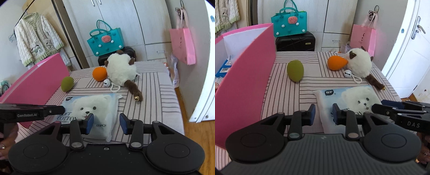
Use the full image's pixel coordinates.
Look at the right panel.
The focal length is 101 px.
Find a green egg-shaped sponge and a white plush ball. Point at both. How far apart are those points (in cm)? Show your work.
Green egg-shaped sponge: at (295, 72), depth ≈ 20.3 cm
White plush ball: at (360, 64), depth ≈ 23.3 cm
Offset in the image plane ≈ 15.0 cm
Depth offset = 23.3 - 20.3 = 3.0 cm
Distance = sqrt(offset in the image plane^2 + depth offset^2) = sqrt(15.0^2 + 3.0^2) = 15.3 cm
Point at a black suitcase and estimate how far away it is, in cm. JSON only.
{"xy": [295, 42], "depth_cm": 75.7}
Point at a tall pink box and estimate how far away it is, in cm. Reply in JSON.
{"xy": [248, 74], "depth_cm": 11.0}
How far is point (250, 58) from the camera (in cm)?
11.2
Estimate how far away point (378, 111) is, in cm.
15.3
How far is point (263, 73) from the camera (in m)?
0.174
